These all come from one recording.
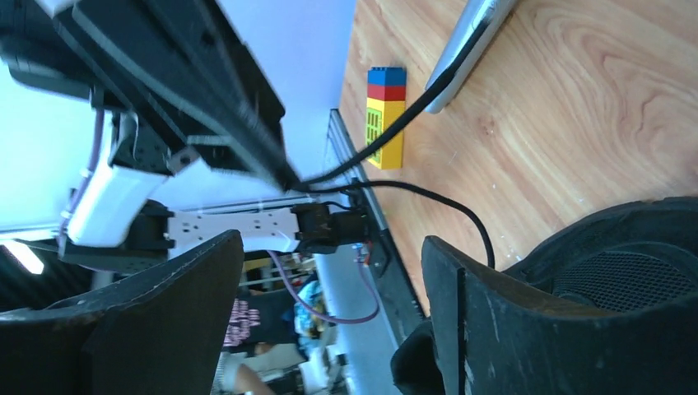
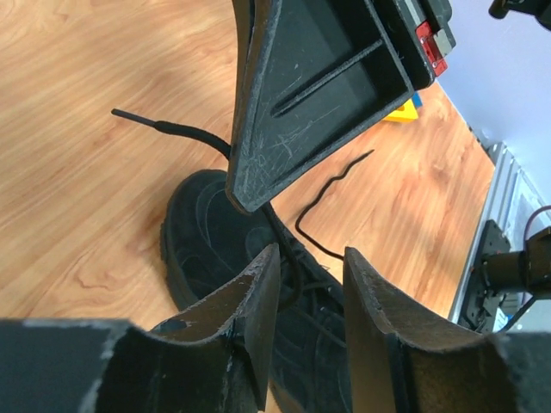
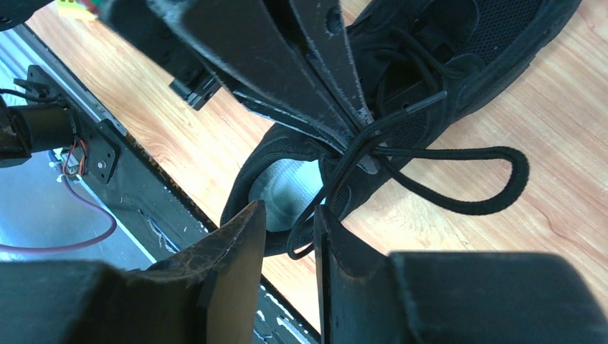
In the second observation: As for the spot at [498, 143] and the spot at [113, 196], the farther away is the spot at [498, 143].
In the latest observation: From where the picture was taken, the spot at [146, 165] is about 40cm away.
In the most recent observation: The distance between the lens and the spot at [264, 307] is 38cm.
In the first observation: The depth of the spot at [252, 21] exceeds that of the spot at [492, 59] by 32cm.
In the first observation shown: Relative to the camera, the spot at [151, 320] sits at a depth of 8cm.
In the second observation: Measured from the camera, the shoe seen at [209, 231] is 28cm away.
